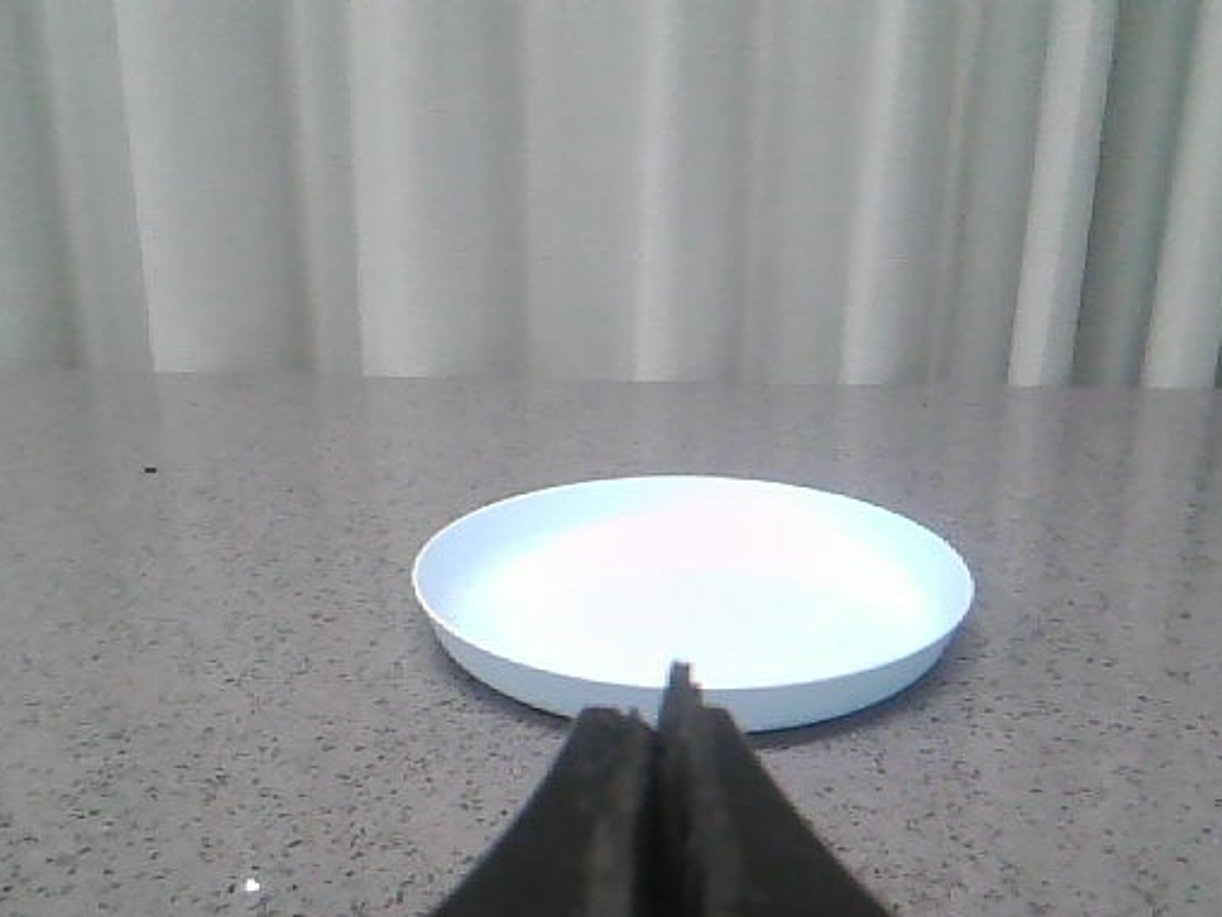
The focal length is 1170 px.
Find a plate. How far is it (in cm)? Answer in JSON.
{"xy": [805, 601], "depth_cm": 41.8}
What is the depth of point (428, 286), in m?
0.730
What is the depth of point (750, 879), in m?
0.084
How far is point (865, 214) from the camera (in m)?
0.717
